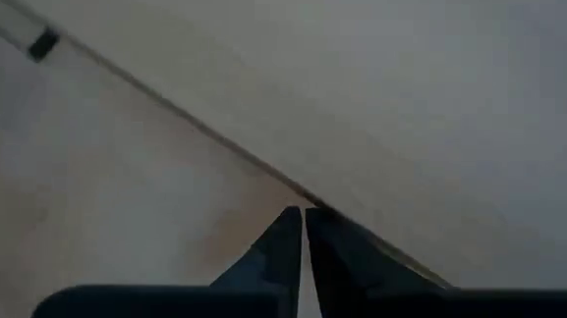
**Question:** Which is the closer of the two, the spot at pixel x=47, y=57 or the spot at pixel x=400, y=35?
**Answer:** the spot at pixel x=47, y=57

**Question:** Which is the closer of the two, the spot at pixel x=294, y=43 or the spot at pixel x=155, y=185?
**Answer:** the spot at pixel x=155, y=185

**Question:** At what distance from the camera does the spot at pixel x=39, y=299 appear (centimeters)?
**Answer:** It's about 20cm away.

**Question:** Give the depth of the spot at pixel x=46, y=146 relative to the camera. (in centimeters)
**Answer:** 23cm.

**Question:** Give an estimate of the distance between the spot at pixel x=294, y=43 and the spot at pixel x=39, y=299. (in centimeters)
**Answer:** approx 27cm

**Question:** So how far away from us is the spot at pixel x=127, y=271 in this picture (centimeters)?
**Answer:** Depth: 22cm.

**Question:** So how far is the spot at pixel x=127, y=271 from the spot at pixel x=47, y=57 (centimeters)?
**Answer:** I get 17cm.

